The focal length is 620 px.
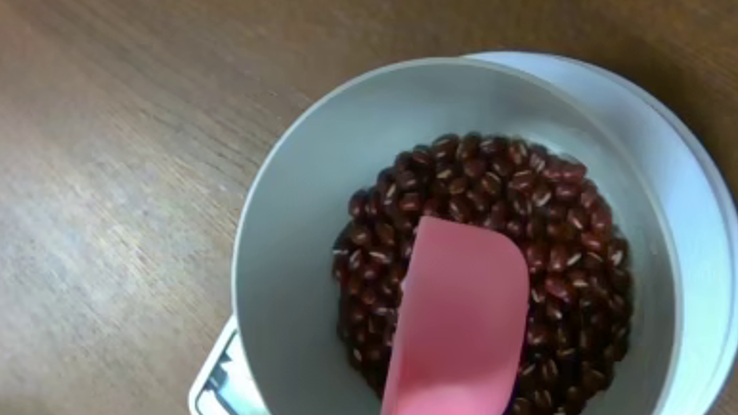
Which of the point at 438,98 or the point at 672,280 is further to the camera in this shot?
the point at 438,98

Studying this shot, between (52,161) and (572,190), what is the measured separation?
29.1 cm

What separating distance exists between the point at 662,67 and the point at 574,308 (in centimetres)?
9.3

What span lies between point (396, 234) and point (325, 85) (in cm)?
9.8

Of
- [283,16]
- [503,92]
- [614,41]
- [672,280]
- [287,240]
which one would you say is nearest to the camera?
[672,280]

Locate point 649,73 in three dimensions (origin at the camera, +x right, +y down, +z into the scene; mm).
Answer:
(95, -45, 210)

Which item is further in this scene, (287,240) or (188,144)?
(188,144)

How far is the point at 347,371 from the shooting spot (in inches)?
7.82

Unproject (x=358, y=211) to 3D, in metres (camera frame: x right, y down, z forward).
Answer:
(-0.003, 0.002, 0.203)

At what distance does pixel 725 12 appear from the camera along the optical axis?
0.656 feet

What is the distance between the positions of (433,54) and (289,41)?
0.224 ft

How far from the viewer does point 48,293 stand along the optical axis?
0.353 m

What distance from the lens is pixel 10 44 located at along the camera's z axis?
367 millimetres

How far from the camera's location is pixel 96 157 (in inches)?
13.16

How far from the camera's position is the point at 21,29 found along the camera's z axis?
1.188 feet

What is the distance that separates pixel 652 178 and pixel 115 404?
0.953ft

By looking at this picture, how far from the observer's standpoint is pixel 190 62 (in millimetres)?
305

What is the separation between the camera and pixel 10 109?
0.368 m

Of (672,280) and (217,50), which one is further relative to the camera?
(217,50)

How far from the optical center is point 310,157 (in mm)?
183

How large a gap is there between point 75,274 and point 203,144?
0.114m

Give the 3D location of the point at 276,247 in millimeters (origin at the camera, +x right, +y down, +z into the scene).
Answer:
(-28, 12, 189)

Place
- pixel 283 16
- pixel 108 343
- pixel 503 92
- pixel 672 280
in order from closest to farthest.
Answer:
1. pixel 672 280
2. pixel 503 92
3. pixel 283 16
4. pixel 108 343
